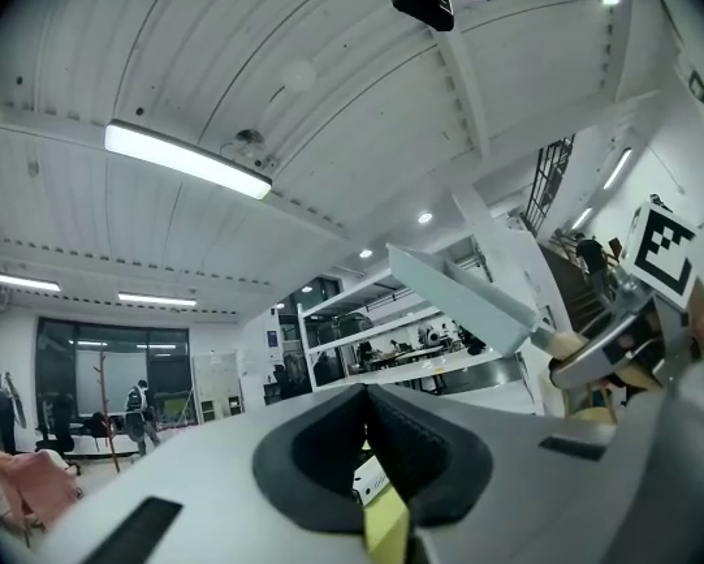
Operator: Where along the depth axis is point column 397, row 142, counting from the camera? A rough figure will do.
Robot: approximately 1.6 m
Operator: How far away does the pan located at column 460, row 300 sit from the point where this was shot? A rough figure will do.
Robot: approximately 0.2 m
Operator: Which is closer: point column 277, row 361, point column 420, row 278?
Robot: point column 420, row 278
